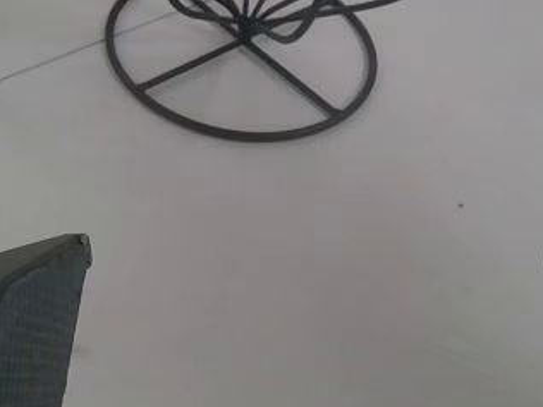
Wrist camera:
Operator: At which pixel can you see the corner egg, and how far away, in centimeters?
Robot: This photo doesn't show any corner egg.
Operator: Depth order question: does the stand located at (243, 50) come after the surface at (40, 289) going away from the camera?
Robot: Yep.
